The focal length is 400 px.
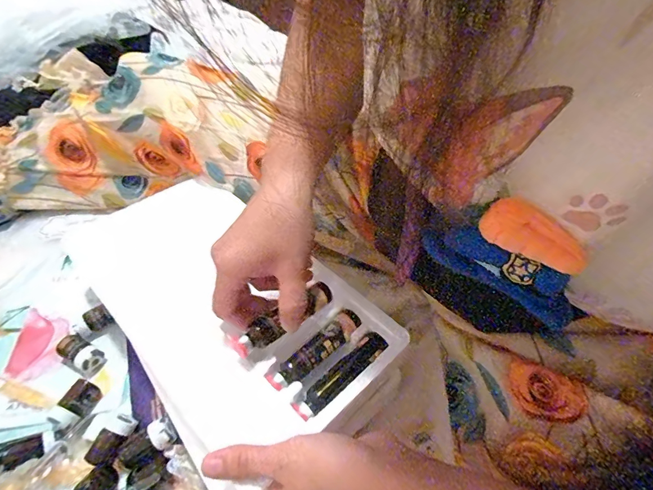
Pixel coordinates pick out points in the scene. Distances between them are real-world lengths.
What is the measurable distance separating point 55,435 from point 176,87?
0.34 metres

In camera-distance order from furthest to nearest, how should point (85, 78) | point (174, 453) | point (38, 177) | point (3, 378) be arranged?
point (85, 78) > point (38, 177) > point (3, 378) > point (174, 453)

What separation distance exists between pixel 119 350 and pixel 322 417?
22.9 cm

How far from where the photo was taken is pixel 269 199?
0.28m

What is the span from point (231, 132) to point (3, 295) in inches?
11.66

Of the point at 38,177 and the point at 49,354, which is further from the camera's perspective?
the point at 38,177

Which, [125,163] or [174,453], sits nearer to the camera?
[174,453]

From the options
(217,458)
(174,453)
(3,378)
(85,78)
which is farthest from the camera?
(85,78)

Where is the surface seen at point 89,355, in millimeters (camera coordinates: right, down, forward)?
(-211, 99, 372)

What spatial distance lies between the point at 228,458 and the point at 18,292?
34.7 cm

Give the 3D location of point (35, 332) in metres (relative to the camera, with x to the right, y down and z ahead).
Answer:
(-0.284, 0.086, 0.413)

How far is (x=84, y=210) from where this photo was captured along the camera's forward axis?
50.7cm

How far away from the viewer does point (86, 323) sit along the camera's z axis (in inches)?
15.81

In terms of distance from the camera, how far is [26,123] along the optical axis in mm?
521

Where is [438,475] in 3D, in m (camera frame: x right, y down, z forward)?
(0.083, 0.170, 0.286)

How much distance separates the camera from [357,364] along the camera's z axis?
0.30m

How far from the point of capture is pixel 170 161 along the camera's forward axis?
45.8 centimetres

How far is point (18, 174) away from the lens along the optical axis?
1.649ft

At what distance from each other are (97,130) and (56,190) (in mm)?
98

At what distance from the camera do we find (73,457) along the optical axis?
34.2 centimetres

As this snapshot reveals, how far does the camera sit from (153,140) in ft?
1.49

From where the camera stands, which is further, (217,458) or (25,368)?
(25,368)
